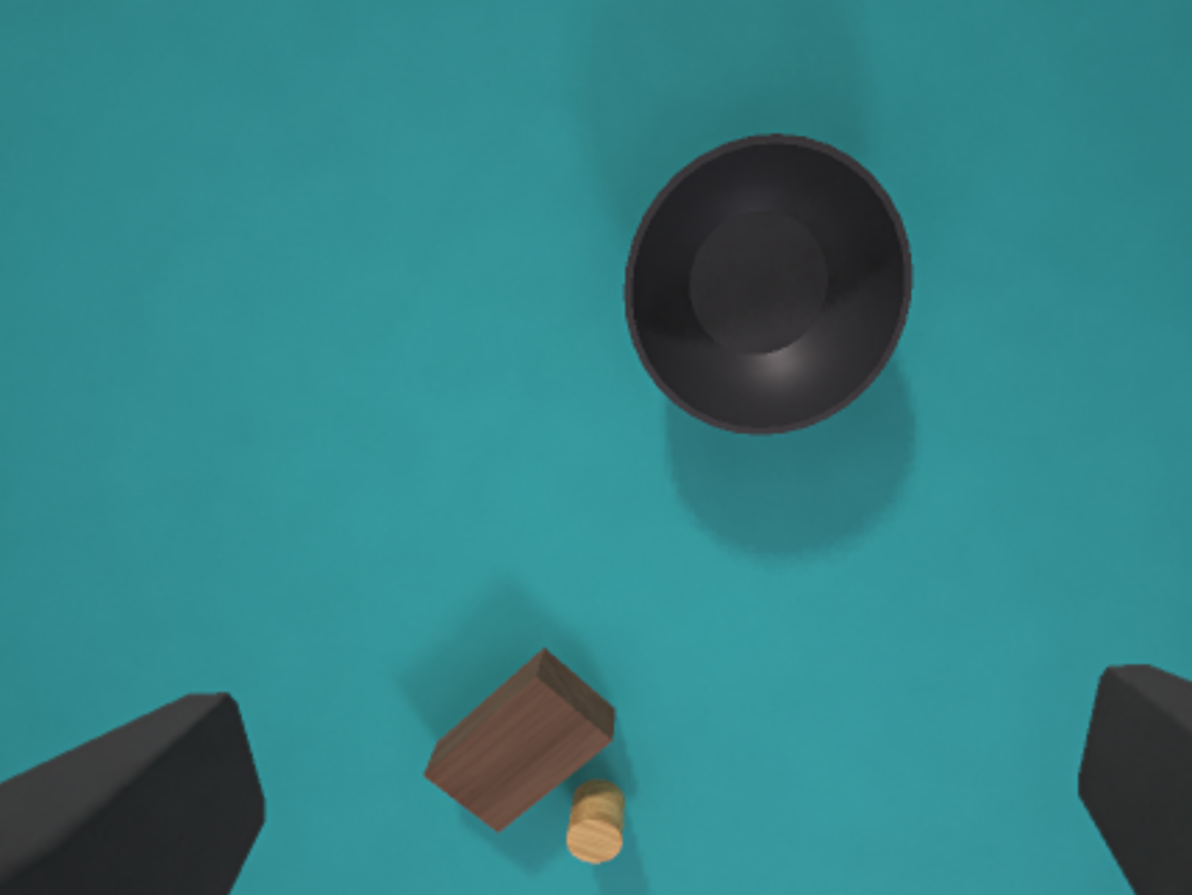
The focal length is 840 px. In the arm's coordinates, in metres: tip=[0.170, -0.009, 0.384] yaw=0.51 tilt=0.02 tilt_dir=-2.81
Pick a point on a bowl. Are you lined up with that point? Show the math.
Bowl: at (768, 284)
Where the gripper would land: (669, 329)
Error right in the picture ≈ 0.042 m
Error up in the picture ≈ 0.016 m
Picture right, in the arm's axes = (cos(yaw), sin(yaw)) = (cos(0.51), sin(0.51)) = (0.873, 0.488)
Picture up, in the arm's axes = (-sin(yaw), cos(yaw)) = (-0.488, 0.873)
Move = error right × picture right + error up × picture up = 0.042 × (0.873, 0.488) + 0.016 × (-0.488, 0.873) = (0.029, 0.034) m
Goal = tip + move = (0.170, -0.009) + (0.029, 0.034) = (0.199, 0.025) m
Distance to move = √(0.029² + 0.034²) = 0.045 m
Lined up (within 0.02 m)? 0.045 ≥ 0.02, so no
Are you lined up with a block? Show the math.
Block: at (520, 740)
Where the gripper would land: (669, 329)
Error right in the picture ≈ -0.079 m
Error up in the picture ≈ -0.196 m
Picture right, in the arm's axes = (cos(yaw), sin(yaw)) = (cos(0.51), sin(0.51)) = (0.873, 0.488)
Picture up, in the arm's axes = (-sin(yaw), cos(yaw)) = (-0.488, 0.873)
Move = error right × picture right + error up × picture up = -0.079 × (0.873, 0.488) + (-0.196) × (-0.488, 0.873) = (0.027, -0.210) m
Goal = tip + move = (0.170, -0.009) + (0.027, -0.210) = (0.197, -0.219) m
Distance to move = √(0.027² + (-0.210)²) = 0.212 m
Lined up (within 0.02 m)? 0.212 ≥ 0.02, so no
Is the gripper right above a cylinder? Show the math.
Cylinder: at (596, 821)
Where the gripper would land: (669, 329)
Error right in the picture ≈ -0.044 m
Error up in the picture ≈ -0.245 m
Picture right, in the arm's axes = (cos(yaw), sin(yaw)) = (cos(0.51), sin(0.51)) = (0.873, 0.488)
Picture up, in the arm's axes = (-sin(yaw), cos(yaw)) = (-0.488, 0.873)
Move = error right × picture right + error up × picture up = -0.044 × (0.873, 0.488) + (-0.245) × (-0.488, 0.873) = (0.081, -0.235) m
Goal = tip + move = (0.170, -0.009) + (0.081, -0.235) = (0.251, -0.244) m
Distance to move = √(0.081² + (-0.235)²) = 0.249 m
Lined up (within 0.02 m)? 0.249 ≥ 0.02, so no
